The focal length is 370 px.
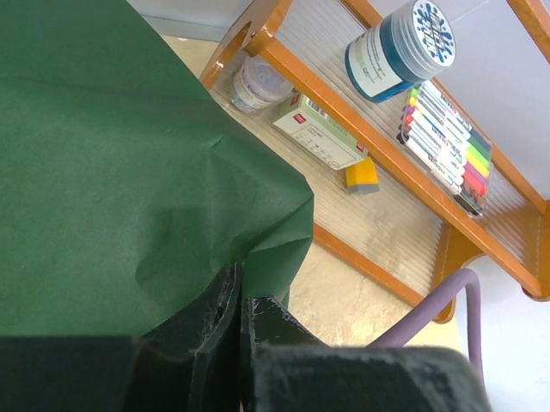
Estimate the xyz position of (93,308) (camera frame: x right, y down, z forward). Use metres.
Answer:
(-0.075, 0.042, 0.149)

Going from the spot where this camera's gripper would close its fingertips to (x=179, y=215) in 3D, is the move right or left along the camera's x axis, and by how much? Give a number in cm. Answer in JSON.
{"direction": "left", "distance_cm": 2.8}

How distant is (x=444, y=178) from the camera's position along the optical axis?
15.25 inches

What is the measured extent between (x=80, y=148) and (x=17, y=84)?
0.035m

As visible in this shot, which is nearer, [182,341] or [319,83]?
[182,341]

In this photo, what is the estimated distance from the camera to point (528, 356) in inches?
23.22

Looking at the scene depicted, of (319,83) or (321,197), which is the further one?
(321,197)

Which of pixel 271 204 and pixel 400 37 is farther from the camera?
pixel 400 37

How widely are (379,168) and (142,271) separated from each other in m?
0.487

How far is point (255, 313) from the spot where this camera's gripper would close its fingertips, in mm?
57

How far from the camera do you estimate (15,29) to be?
0.153 metres

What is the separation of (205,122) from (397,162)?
24.5 cm

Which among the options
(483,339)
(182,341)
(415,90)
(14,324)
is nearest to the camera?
(182,341)

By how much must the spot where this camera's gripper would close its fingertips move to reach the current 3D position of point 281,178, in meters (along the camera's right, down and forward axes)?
(0.016, -0.037, 0.016)

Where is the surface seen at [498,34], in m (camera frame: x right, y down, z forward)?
(0.334, -0.256, 0.563)

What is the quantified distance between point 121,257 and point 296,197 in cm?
7.9

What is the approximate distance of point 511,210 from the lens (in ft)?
1.638

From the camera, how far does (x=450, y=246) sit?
637 mm

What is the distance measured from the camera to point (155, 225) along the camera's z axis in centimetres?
15.5

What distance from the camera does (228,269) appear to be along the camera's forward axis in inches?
5.22

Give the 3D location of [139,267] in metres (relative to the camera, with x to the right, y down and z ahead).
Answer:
(-0.057, 0.026, 0.153)

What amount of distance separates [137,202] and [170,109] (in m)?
0.043

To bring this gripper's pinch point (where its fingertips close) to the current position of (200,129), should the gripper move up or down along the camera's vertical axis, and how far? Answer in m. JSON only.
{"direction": "up", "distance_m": 0.058}

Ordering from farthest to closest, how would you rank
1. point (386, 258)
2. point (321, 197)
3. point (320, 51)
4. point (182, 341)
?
point (386, 258) > point (321, 197) > point (320, 51) > point (182, 341)

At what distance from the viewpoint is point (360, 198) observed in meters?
0.554

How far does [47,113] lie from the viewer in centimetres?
14.3

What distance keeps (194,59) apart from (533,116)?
48.9 cm
